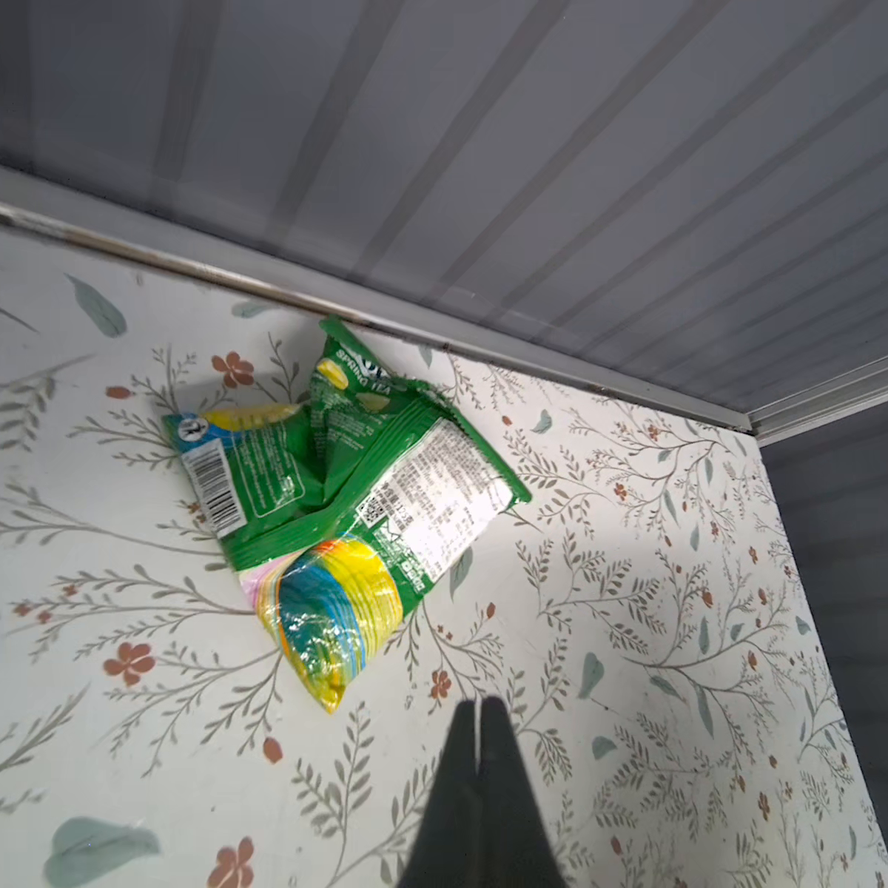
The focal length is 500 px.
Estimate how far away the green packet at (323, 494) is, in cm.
20.6
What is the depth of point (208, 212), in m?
0.26
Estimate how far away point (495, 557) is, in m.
0.31
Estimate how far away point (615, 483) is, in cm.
40.8
